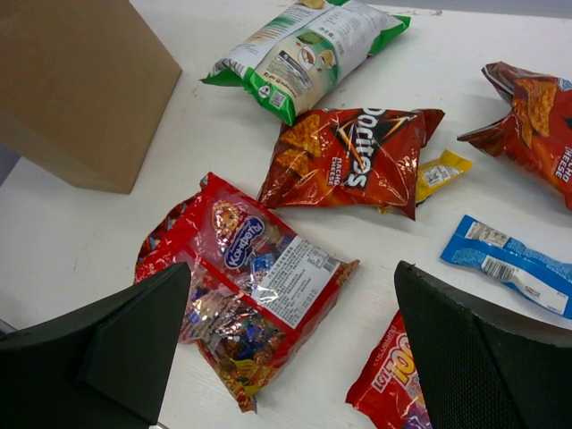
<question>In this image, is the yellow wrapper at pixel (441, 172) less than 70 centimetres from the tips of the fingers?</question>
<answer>Yes</answer>
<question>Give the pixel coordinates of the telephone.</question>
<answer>Not in frame</answer>
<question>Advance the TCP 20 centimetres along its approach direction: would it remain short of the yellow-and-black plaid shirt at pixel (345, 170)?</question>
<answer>Can't see any yellow-and-black plaid shirt</answer>
